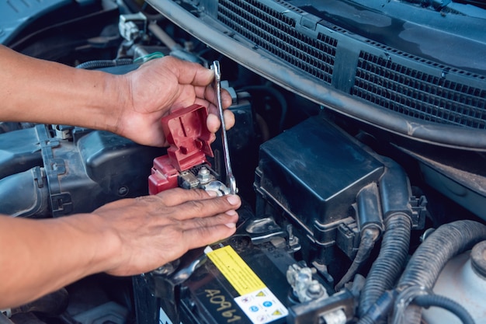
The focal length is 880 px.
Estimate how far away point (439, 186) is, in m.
0.99
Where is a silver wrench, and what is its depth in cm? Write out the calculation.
Pixel: (223, 126)
Opposite edges: (214, 60), (231, 193)
Size in pixels = sqrt((231 - 214)**2 + (193 - 60)**2) = 134 px
True size ~ 16.2 cm
Depth = focal length * true size / size in pixels = 880 * 16.2 / 134 = 106.4 cm
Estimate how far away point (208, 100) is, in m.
1.14
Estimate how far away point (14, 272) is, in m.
0.81
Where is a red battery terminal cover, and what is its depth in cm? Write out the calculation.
Pixel: (181, 147)
Opposite edges: (156, 193), (202, 106)
Size in pixels = sqrt((202 - 156)**2 + (193 - 106)**2) = 98 px
True size ~ 11.9 cm
Depth = focal length * true size / size in pixels = 880 * 11.9 / 98 = 106.9 cm
